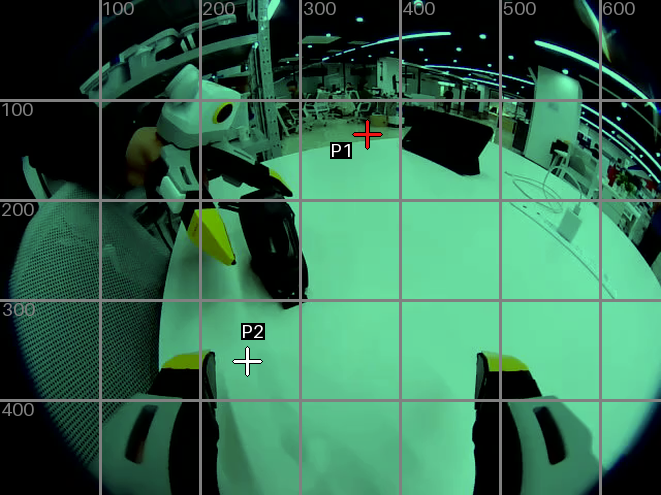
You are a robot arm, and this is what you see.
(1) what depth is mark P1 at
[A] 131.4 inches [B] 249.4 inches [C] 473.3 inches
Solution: [A]
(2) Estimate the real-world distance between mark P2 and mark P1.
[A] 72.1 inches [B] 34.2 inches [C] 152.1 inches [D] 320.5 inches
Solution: [C]
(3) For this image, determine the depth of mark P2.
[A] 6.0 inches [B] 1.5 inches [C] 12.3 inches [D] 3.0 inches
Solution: [A]
